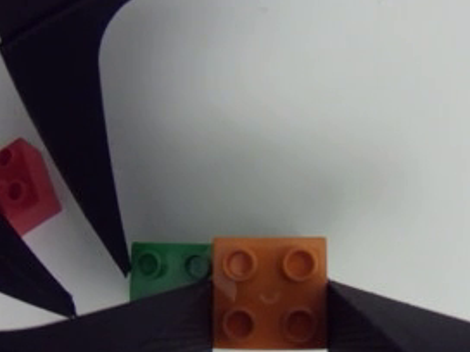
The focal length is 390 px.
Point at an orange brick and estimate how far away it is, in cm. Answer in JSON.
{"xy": [270, 297], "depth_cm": 10.5}
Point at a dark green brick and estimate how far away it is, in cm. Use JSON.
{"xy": [171, 263], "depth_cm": 12.5}
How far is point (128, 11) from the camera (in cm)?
17.5
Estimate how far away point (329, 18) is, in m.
0.179
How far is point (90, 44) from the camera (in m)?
0.072
